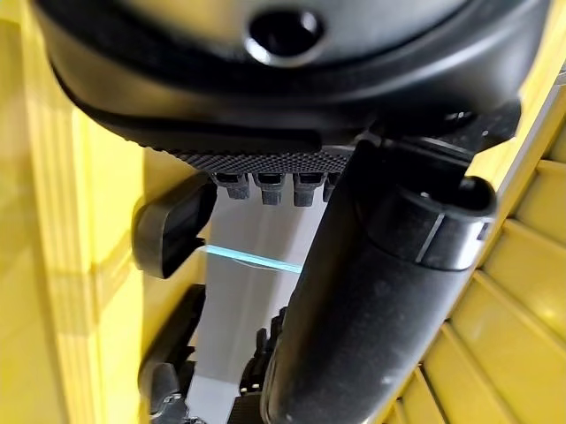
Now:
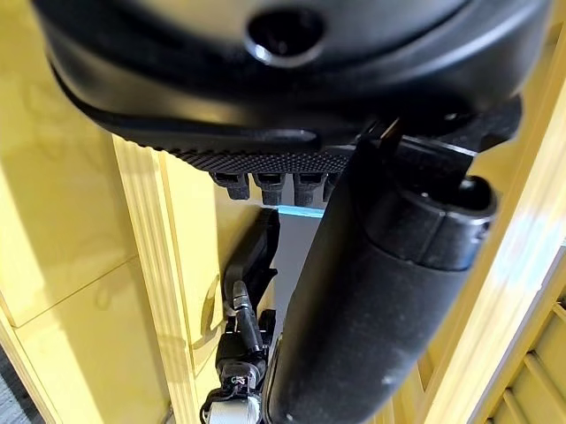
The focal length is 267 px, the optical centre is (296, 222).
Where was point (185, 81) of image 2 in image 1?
on the gripper
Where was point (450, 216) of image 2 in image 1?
on the gripper
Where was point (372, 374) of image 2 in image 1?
on the gripper
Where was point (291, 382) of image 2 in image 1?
on the gripper
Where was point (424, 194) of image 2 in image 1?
on the gripper
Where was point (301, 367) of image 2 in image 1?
on the gripper
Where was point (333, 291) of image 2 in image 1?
on the gripper
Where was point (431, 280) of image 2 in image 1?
on the gripper
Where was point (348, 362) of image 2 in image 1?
on the gripper
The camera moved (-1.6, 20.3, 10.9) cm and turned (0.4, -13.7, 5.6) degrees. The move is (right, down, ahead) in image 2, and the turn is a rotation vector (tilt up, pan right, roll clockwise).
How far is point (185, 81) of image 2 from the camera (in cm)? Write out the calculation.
In image 1: it moves with the camera, so can't triangulate
Estimated depth: about 5.0 cm
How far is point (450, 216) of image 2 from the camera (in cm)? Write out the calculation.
In image 1: it moves with the camera, so can't triangulate
Estimated depth: about 5.4 cm
